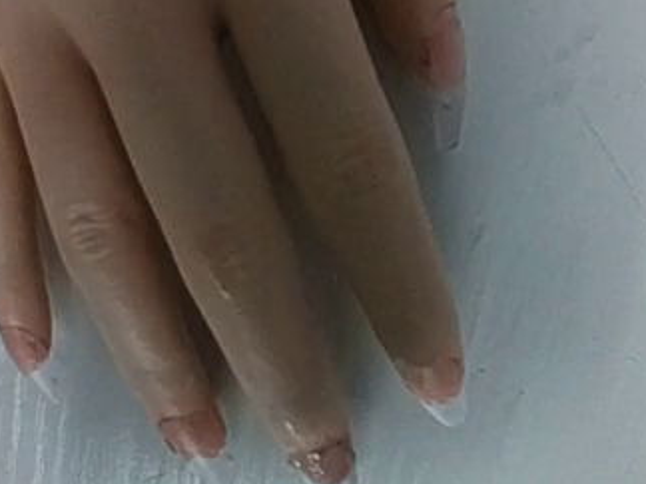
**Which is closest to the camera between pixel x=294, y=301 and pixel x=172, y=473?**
pixel x=294, y=301

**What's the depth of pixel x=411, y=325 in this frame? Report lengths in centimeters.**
10.6 centimetres

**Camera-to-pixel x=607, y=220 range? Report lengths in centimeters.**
12.6 centimetres

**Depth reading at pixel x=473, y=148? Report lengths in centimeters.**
12.2 centimetres

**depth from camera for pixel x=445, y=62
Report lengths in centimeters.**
10.8 centimetres

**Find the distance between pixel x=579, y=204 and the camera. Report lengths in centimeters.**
12.5 centimetres

